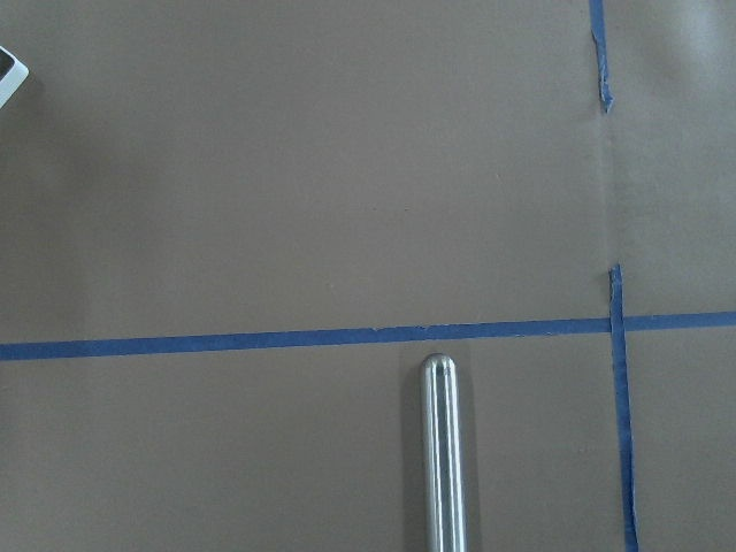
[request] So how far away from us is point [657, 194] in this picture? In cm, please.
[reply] Looks like 37.4 centimeters.
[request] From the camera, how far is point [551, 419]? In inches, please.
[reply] That's 14.0 inches.
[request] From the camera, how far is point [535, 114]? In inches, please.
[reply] About 14.5 inches from the camera.
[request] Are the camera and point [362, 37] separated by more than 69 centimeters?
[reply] no
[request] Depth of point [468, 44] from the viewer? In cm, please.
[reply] 36.5 centimeters.
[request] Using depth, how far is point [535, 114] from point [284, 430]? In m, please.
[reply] Around 0.268 meters.
